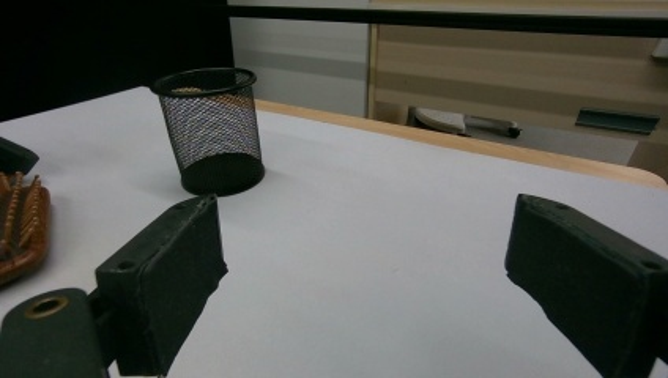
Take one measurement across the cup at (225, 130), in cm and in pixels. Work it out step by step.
True span ≈ 7.7 cm
Opposite edges: (168, 136), (258, 128)
Apparent span = √((258 - 168)² + (136 - 128)²) = 90 px
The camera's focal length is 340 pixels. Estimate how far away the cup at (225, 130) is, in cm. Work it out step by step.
Depth = focal length · true span / apparent span = 340 · 7.7 / 90 = 29.1 cm
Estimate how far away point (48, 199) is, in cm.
28.9
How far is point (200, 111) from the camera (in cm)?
27.5
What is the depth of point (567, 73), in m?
1.16
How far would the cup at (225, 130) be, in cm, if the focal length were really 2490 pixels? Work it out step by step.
Depth = focal length · true span / apparent span = 2490 · 7.7 / 90 = 213.0 cm
